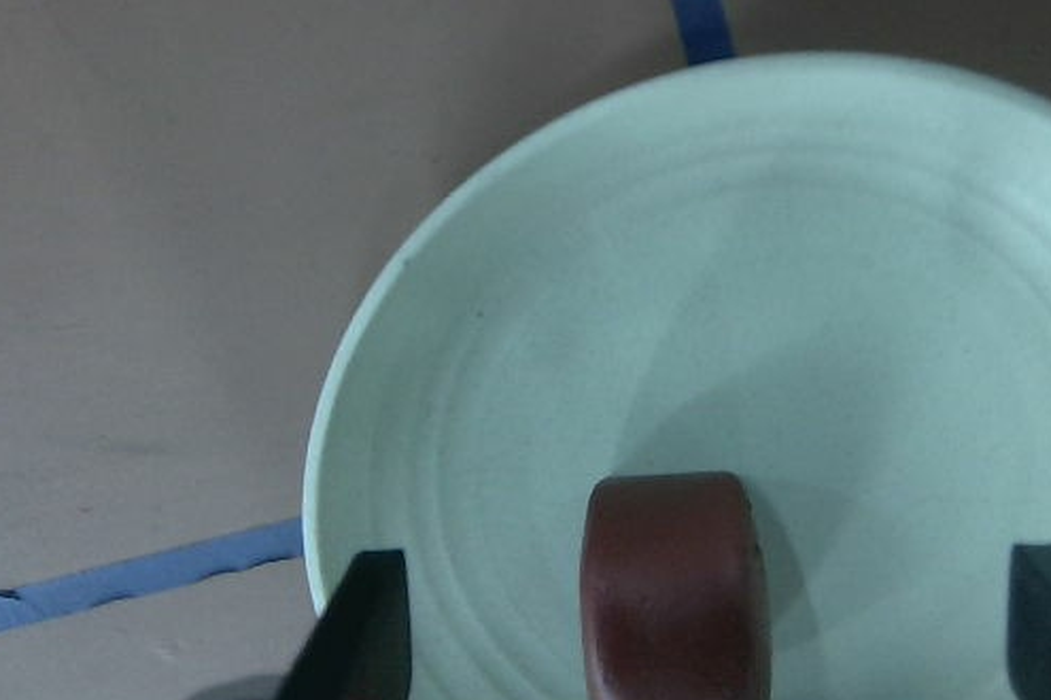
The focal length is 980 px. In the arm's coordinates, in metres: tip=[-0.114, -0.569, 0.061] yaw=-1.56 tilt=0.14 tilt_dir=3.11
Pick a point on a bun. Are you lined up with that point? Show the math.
Bun: at (669, 597)
Where the gripper would land: (683, 415)
Gap right in the image ≈ -0.004 m
Gap up in the image ≈ -0.022 m
Image right, in the arm's axes = (cos(yaw), sin(yaw)) = (cos(-1.56), sin(-1.56)) = (0.011, -1.000)
Image up, in the arm's axes = (-sin(yaw), cos(yaw)) = (1.000, 0.011)
Move = gap right × image right + gap up × image up = -0.004 × (0.011, -1.000) + (-0.022) × (1.000, 0.011) = (-0.022, 0.004) m
Goal = tip + move = (-0.114, -0.569) + (-0.022, 0.004) = (-0.136, -0.565) m
Distance to move = √((-0.022)² + 0.004²) = 0.022 m
Lined up (within 0.02 m)? 0.022 ≥ 0.02, so no
